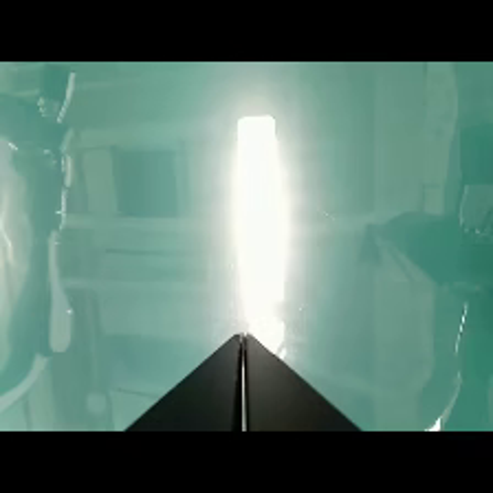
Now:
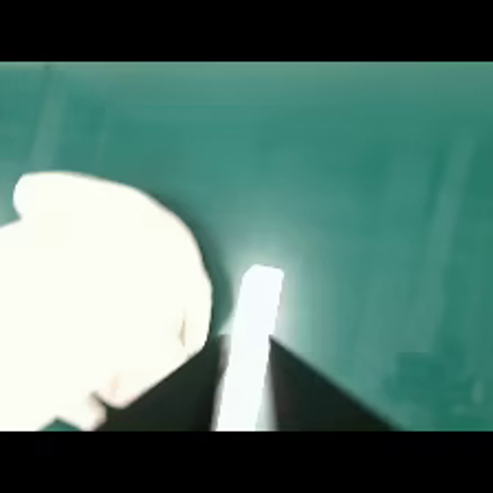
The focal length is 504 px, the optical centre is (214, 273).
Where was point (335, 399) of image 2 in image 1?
on the gripper
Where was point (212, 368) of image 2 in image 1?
on the gripper
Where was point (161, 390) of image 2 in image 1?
on the gripper
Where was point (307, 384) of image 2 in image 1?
on the gripper
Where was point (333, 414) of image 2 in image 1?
on the gripper
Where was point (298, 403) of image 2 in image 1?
on the gripper
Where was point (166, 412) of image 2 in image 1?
on the gripper
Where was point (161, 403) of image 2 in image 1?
on the gripper
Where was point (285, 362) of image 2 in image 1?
on the gripper
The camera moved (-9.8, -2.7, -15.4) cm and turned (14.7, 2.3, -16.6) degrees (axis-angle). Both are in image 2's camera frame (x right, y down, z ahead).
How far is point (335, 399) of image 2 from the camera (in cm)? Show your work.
Same point in image 1: it moves with the camera, so can't triangulate
Estimated depth: about 11.8 cm
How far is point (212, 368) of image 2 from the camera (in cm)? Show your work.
Same point in image 1: it moves with the camera, so can't triangulate
Estimated depth: about 13.6 cm
